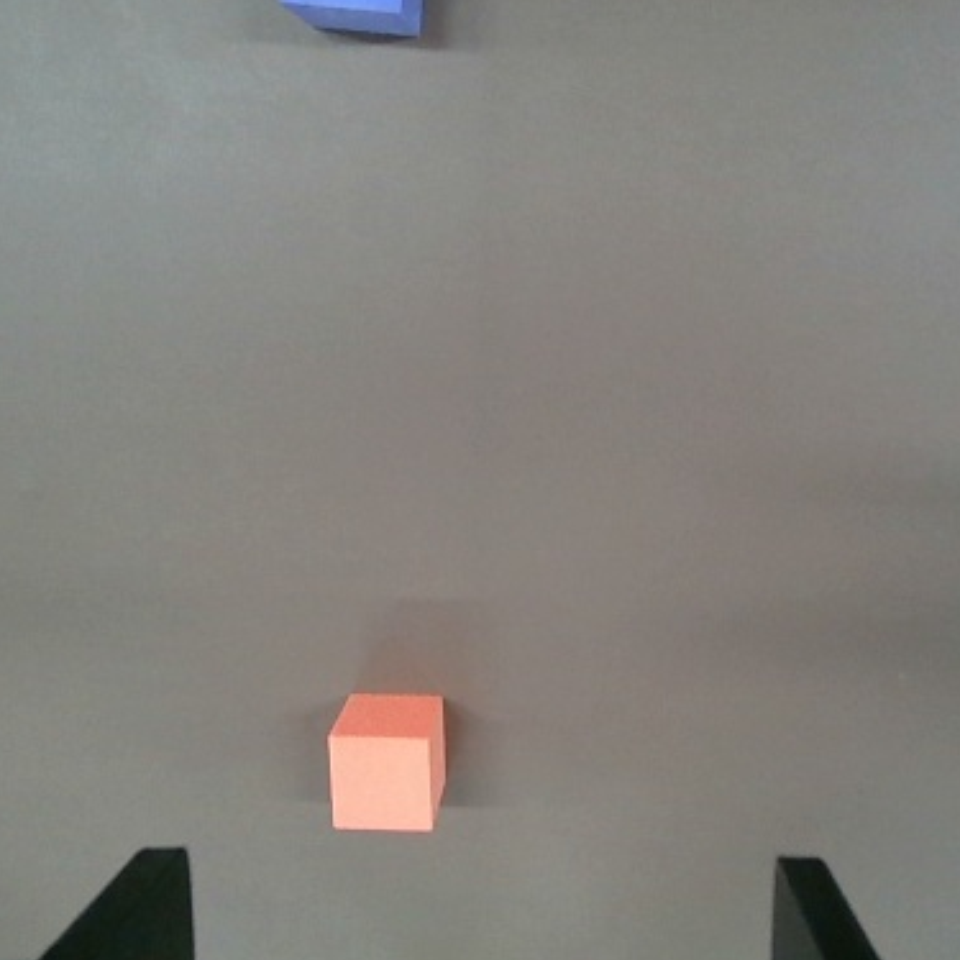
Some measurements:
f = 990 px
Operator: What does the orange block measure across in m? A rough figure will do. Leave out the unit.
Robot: 0.07
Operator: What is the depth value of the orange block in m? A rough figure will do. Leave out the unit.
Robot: 0.58
